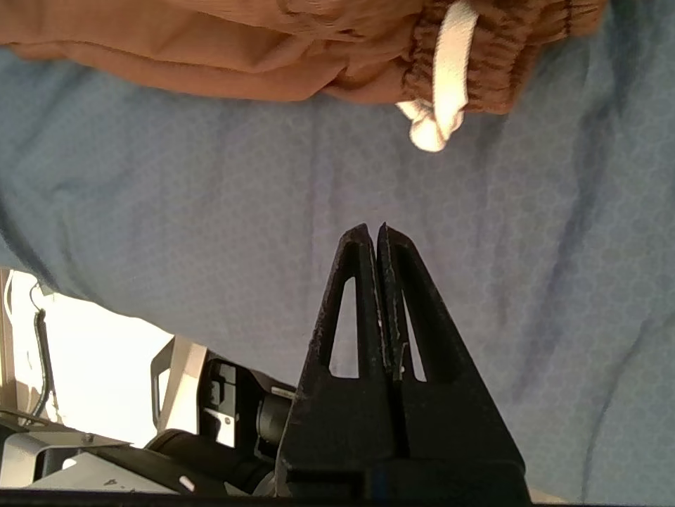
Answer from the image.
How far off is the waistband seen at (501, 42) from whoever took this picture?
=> 15.0 cm.
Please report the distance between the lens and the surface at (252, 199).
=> 25.3 cm.
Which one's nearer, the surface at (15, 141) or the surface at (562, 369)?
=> The surface at (562, 369).
